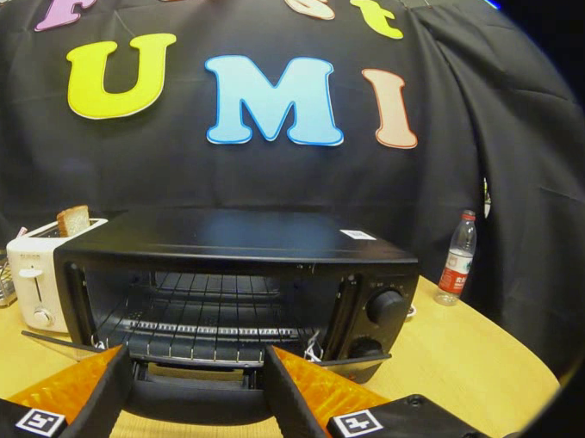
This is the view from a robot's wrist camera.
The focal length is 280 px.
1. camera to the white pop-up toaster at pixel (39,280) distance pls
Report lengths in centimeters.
22.5 centimeters
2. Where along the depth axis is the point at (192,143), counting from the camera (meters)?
0.602 meters
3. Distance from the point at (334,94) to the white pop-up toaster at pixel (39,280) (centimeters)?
79.9 centimeters
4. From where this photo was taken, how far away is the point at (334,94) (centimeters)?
69.0 centimeters
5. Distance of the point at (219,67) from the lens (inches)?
23.5 inches
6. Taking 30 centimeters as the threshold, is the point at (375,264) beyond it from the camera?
No
